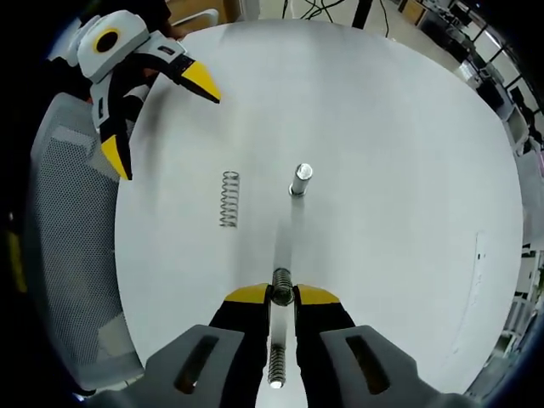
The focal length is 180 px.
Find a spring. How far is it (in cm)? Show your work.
Pixel: (231, 178)
Endpoints: (228, 226), (231, 170)
Size in the image = √((231 − 228)² + (226 − 170)²) = 56 px
Real size ≈ 5.6 cm
Distance from the camera = focal length × real size ÷ size in the image = 180 × 5.6 ÷ 56 = 18.0 cm
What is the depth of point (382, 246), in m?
0.16
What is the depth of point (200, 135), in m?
0.18
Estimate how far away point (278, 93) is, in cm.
18.9
